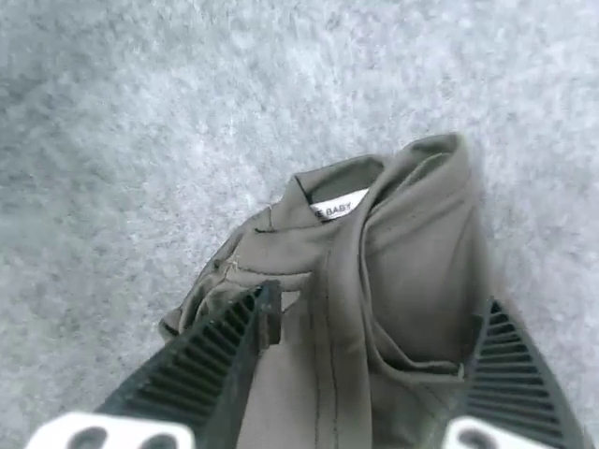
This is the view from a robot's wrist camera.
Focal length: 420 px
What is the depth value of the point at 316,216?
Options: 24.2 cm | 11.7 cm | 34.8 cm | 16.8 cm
16.8 cm
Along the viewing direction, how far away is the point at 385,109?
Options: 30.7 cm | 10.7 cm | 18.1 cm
18.1 cm
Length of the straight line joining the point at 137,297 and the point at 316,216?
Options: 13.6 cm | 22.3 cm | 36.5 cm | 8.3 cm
8.3 cm
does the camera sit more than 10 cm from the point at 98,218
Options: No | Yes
Yes
